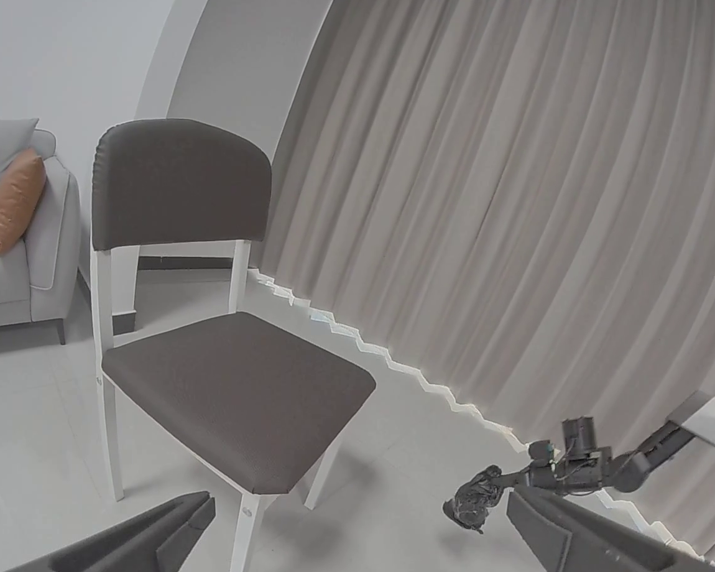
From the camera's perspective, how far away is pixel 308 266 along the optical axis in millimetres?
2099

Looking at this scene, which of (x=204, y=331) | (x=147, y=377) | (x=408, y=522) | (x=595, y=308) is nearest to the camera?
(x=147, y=377)

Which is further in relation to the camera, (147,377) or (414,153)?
(414,153)

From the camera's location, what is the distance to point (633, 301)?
45.13 inches

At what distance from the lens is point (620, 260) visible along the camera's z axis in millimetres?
1179

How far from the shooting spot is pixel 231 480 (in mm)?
336

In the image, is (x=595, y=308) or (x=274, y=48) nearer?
(x=595, y=308)

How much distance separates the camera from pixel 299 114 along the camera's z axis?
2.17 m

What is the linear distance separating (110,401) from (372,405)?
3.409 feet

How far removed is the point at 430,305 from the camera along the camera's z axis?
1659 millimetres

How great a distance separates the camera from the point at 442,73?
1.63 meters

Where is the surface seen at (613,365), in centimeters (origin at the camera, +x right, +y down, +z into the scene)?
(113.0, 30.7, 116.0)

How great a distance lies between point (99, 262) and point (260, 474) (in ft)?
1.31

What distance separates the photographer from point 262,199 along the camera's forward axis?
67.8cm

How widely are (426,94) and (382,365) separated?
4.985 ft

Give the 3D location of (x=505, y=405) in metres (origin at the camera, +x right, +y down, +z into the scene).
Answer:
(0.726, 0.565, 1.415)

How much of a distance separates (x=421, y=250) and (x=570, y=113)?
1030mm

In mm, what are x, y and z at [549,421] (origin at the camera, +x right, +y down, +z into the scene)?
(922, 612, 1303)

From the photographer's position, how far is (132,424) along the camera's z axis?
763mm

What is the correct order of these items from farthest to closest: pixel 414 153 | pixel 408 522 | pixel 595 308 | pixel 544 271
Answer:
pixel 414 153 → pixel 544 271 → pixel 595 308 → pixel 408 522

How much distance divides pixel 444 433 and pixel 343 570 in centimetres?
82.5

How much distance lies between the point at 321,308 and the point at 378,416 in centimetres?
97.5

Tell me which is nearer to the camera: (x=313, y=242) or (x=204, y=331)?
(x=204, y=331)
